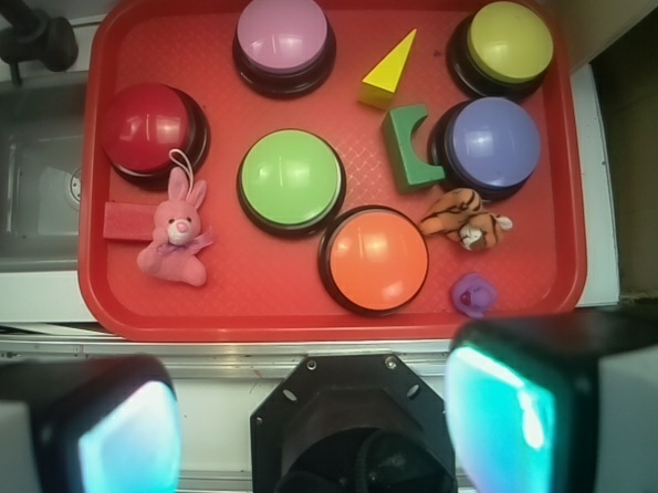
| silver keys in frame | no |
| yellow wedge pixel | (388,72) |
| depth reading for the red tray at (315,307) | 292mm |
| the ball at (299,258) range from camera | ball not found |
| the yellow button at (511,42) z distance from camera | 277mm |
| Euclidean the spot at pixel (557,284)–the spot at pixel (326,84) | 257mm |
